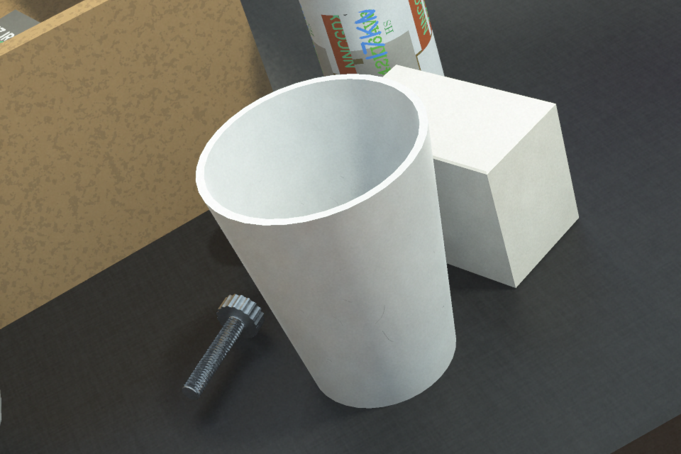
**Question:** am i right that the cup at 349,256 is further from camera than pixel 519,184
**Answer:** No.

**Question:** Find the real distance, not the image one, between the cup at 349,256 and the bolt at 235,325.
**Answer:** 11.5 centimeters.

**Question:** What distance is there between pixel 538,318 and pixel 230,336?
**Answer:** 12.5 centimeters.

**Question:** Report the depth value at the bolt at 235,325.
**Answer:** 54.9 centimeters.

